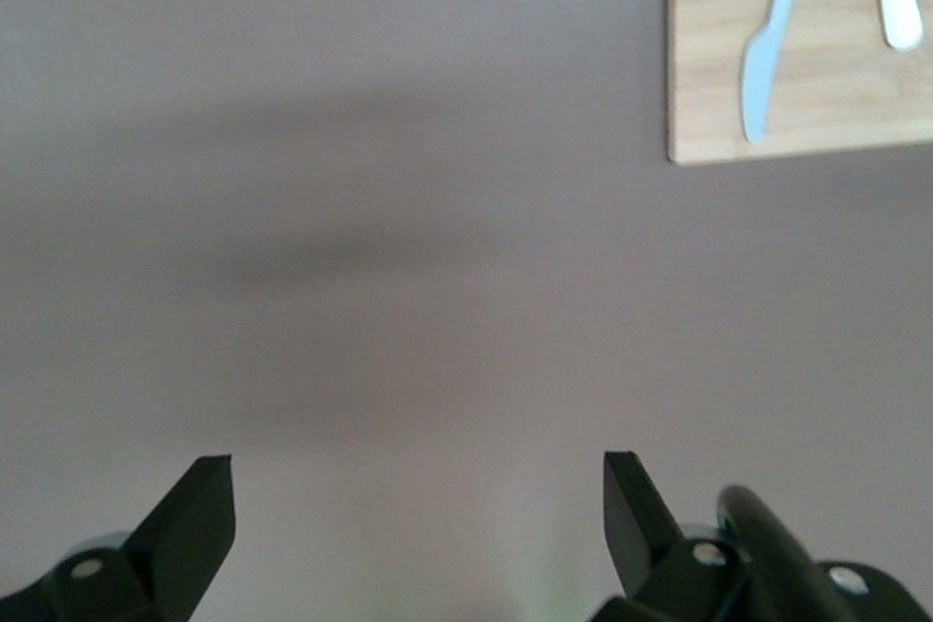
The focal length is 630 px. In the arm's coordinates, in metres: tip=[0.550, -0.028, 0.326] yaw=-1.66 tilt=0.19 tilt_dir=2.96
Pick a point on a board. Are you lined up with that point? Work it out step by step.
Board: pixel (813, 7)
Going straight down, the gripper lands at: (447, 184)
Gap right in the image ≈ 0.254 m
Gap up in the image ≈ 0.124 m
Image right, in the arm's axes = (cos(yaw), sin(yaw)) = (cos(-1.66), sin(-1.66)) = (-0.089, -0.996)
Image up, in the arm's axes = (-sin(yaw), cos(yaw)) = (0.996, -0.089)
Move = gap right × image right + gap up × image up = 0.254 × (-0.089, -0.996) + 0.124 × (0.996, -0.089) = (0.101, -0.264) m
Goal = tip + move = (0.550, -0.028) + (0.101, -0.264) = (0.651, -0.292) m
Length of the move = √(0.101² + (-0.264)²) = 0.283 m
Lined up (within 0.02 m)? 0.283 ≥ 0.02, so no
